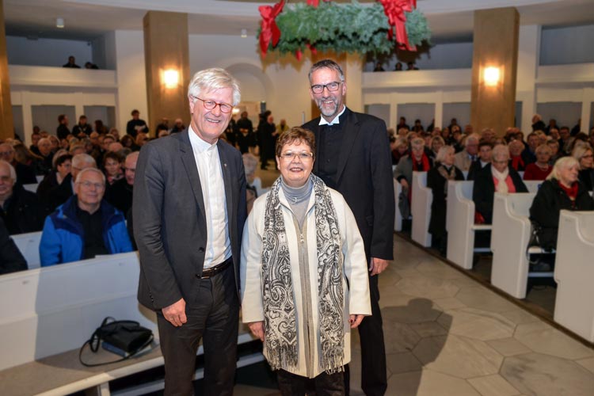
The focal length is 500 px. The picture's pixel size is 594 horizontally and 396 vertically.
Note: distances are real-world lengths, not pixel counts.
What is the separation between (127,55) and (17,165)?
9062 mm

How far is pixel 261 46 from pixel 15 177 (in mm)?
2497

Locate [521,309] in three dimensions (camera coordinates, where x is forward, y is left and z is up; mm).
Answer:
(4422, -2002, -992)

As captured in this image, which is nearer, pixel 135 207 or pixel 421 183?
pixel 135 207

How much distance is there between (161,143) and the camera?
2029 millimetres

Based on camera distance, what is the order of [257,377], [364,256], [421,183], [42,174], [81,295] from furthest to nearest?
[42,174] > [421,183] > [257,377] > [81,295] > [364,256]

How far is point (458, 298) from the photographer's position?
469 centimetres

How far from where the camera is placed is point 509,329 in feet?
13.2

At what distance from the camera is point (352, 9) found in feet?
11.6

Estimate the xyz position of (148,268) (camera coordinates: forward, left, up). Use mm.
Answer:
(1974, 591, -279)

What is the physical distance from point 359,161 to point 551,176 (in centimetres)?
307

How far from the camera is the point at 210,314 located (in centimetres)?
217

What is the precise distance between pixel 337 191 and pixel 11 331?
187cm

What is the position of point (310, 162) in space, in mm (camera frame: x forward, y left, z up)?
(2207, -58, 157)

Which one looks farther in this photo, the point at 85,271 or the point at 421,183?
the point at 421,183

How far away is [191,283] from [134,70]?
46.8 feet

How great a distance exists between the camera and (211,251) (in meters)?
2.14

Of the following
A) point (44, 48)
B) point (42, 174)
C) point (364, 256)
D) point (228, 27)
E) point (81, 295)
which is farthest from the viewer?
point (44, 48)

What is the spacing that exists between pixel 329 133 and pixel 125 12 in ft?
34.1

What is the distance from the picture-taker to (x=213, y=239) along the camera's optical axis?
2.14m

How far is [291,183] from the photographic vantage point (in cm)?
224

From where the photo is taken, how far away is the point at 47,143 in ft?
27.0

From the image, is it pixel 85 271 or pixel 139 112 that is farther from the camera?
pixel 139 112
